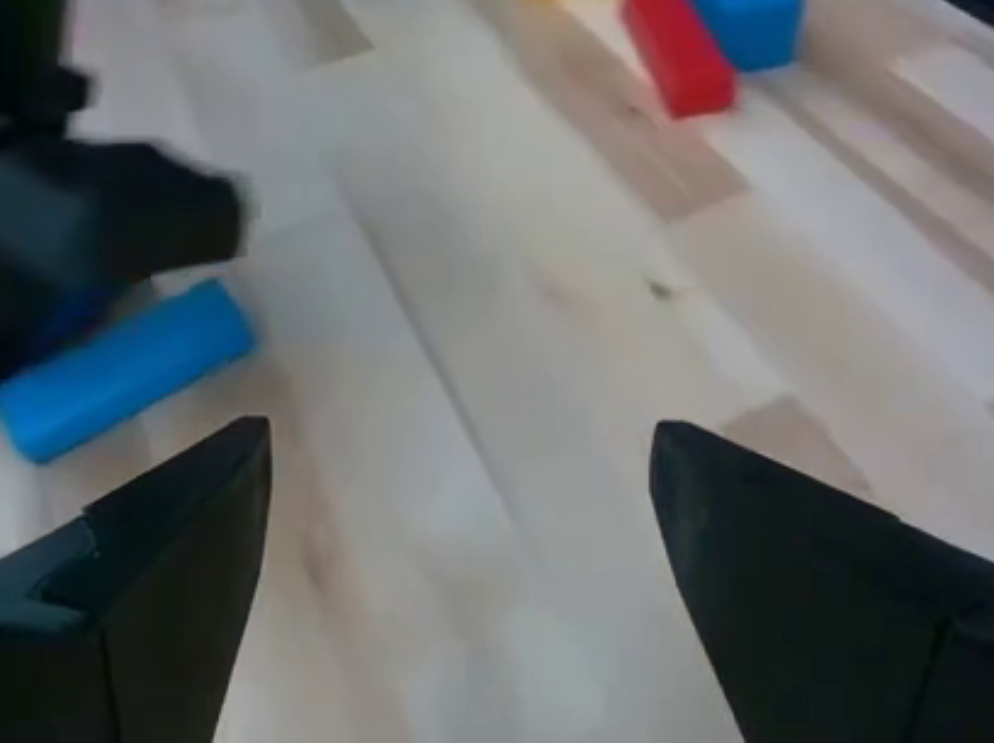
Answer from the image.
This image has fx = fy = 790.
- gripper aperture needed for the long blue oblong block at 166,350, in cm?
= 2.7
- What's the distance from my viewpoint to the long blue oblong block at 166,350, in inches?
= 9.5
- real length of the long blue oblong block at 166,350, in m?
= 0.075
